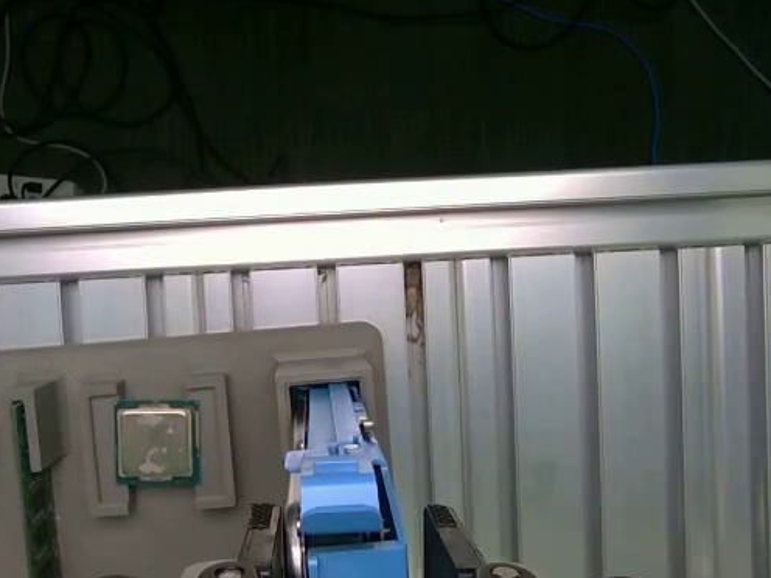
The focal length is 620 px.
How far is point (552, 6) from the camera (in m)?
1.105
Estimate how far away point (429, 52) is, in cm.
110.7
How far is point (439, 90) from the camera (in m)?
1.110
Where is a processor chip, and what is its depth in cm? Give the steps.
Location: (154, 431)
Opposite edges: (156, 401), (156, 483)
Apparent size = 483 − 401 = 82 px
True size ≈ 3.7 cm
Depth = focal length × true size ÷ apparent size = 620 × 3.7 ÷ 82 = 28.0 cm
